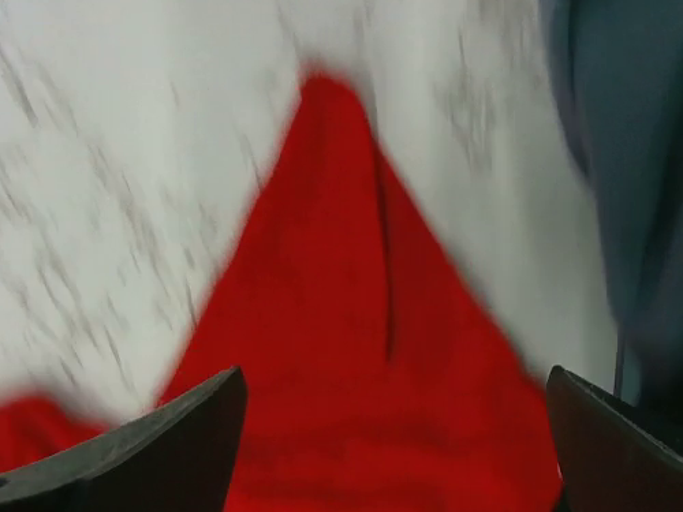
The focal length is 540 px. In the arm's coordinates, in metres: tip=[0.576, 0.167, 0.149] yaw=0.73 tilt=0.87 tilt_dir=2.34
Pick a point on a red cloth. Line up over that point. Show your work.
Red cloth: pixel (394, 493)
Where the gripper would land: (409, 351)
Gap right in the image ≈ -0.008 m
Gap up in the image ≈ -0.072 m
Image right, in the arm's axes = (cos(yaw), sin(yaw)) = (cos(0.73), sin(0.73)) = (0.745, 0.667)
Image up, in the arm's axes = (-sin(yaw), cos(yaw)) = (-0.667, 0.745)
Move = gap right * image right + gap up * image up = -0.008 * (0.745, 0.667) + (-0.072) * (-0.667, 0.745) = (0.042, -0.059) m
New position = tip + move = (0.576, 0.167) + (0.042, -0.059) = (0.618, 0.108) m
Length of the move = sqrt(0.042^2 + (-0.059)^2) = 0.072 m
Lined up to begin with (within 0.02 m)? 0.072 >= 0.02, so no
